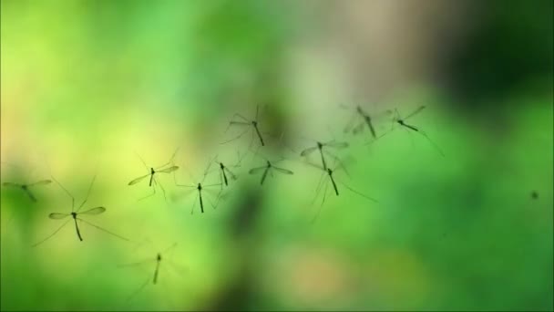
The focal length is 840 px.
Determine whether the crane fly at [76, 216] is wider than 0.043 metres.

Nope

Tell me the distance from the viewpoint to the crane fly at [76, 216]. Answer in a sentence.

Along the camera's viewing axis, the crane fly at [76, 216] is 39.8 centimetres out.

